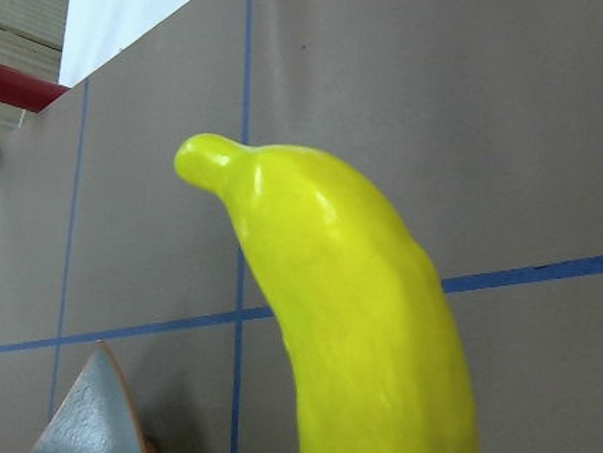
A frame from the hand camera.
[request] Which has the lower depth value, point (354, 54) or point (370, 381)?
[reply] point (370, 381)
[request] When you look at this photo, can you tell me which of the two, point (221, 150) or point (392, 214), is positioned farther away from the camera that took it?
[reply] point (221, 150)
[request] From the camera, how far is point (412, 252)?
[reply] 14.5 cm
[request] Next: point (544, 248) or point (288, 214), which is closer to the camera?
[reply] point (288, 214)
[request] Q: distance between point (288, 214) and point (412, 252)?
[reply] 2.9 cm
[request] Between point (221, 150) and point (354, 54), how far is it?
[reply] 49.1 cm
